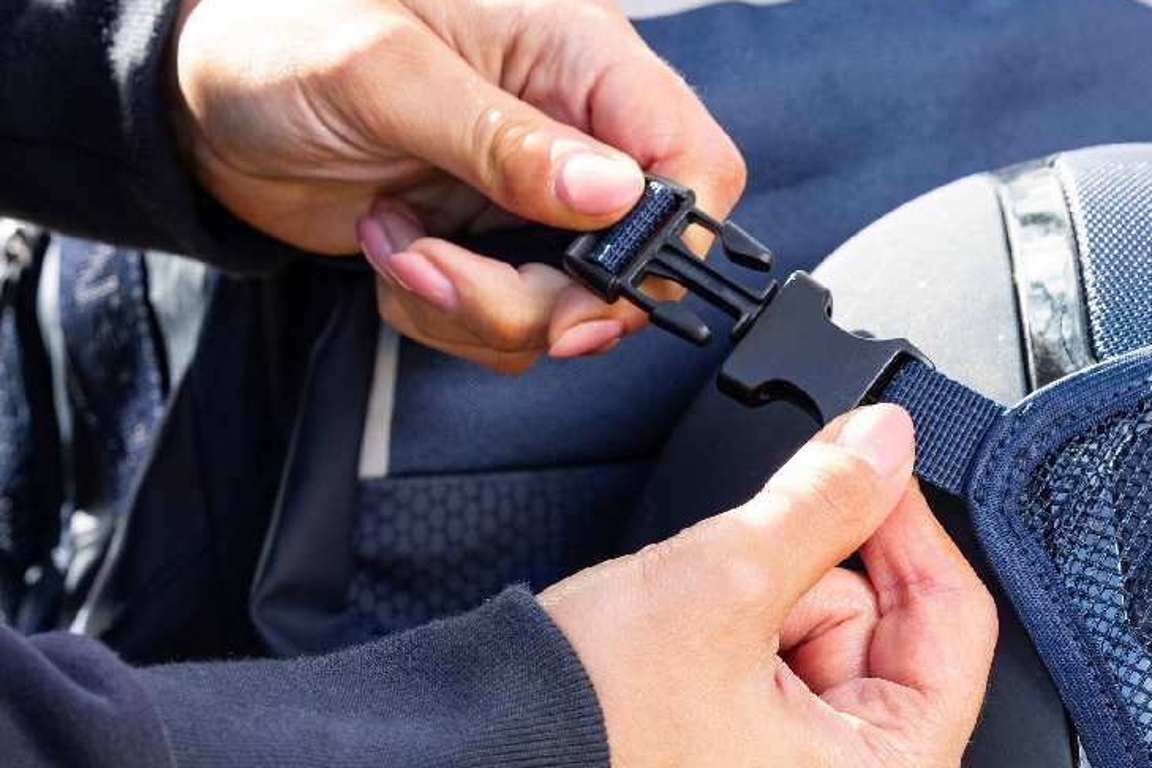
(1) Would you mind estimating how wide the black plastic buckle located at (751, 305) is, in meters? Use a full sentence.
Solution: Edge to edge, the black plastic buckle located at (751, 305) spans 0.033 m.
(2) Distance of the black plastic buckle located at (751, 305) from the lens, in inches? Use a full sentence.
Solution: Along the camera's viewing axis, the black plastic buckle located at (751, 305) is 30.5 in out.
